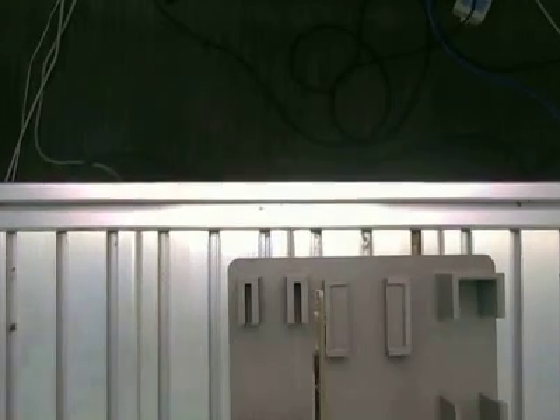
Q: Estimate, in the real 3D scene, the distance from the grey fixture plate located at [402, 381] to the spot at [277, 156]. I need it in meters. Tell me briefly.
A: From the grey fixture plate located at [402, 381] to the spot at [277, 156] it is 0.923 meters.
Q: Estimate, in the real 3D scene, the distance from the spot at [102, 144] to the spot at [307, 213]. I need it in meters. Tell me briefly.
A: From the spot at [102, 144] to the spot at [307, 213] it is 0.971 meters.
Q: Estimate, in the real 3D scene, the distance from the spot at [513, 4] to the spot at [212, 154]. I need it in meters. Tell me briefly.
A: From the spot at [513, 4] to the spot at [212, 154] it is 0.792 meters.
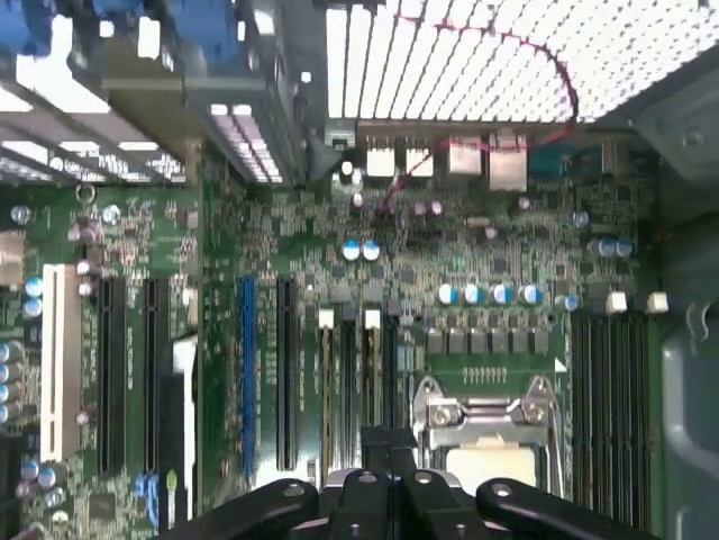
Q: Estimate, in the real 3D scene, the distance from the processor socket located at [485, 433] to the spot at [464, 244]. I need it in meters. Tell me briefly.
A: From the processor socket located at [485, 433] to the spot at [464, 244] it is 0.091 meters.
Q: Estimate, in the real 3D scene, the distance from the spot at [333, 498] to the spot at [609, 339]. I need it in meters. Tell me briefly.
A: From the spot at [333, 498] to the spot at [609, 339] it is 0.177 meters.
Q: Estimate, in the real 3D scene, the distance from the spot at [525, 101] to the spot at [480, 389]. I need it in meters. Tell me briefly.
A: From the spot at [525, 101] to the spot at [480, 389] it is 0.131 meters.
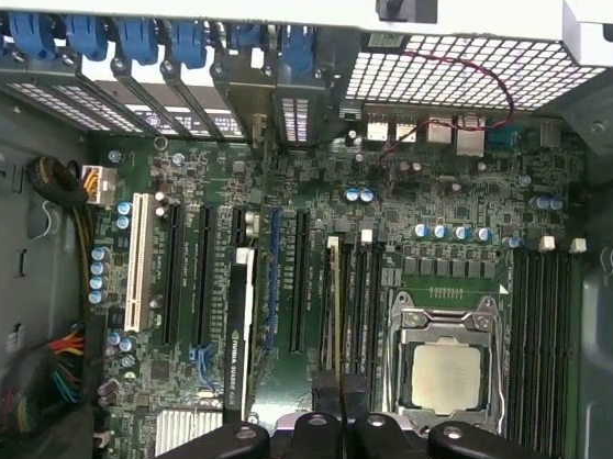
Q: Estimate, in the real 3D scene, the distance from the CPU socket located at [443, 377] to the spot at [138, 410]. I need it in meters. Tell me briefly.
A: From the CPU socket located at [443, 377] to the spot at [138, 410] it is 0.195 meters.
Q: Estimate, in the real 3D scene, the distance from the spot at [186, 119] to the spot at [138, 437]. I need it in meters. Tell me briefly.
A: From the spot at [186, 119] to the spot at [138, 437] it is 0.203 meters.
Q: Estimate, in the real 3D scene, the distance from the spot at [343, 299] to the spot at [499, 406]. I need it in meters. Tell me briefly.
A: From the spot at [343, 299] to the spot at [499, 406] it is 0.122 meters.
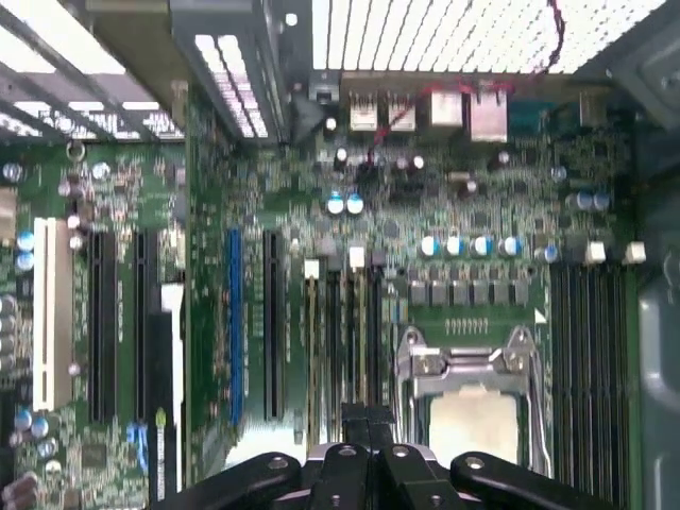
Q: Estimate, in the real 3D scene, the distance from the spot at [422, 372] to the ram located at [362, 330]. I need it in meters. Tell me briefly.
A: From the spot at [422, 372] to the ram located at [362, 330] it is 0.035 meters.
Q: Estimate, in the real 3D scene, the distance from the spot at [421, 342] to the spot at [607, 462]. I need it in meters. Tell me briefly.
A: From the spot at [421, 342] to the spot at [607, 462] it is 0.112 meters.
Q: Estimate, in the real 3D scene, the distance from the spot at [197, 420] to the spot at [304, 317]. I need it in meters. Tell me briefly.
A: From the spot at [197, 420] to the spot at [304, 317] it is 0.077 meters.
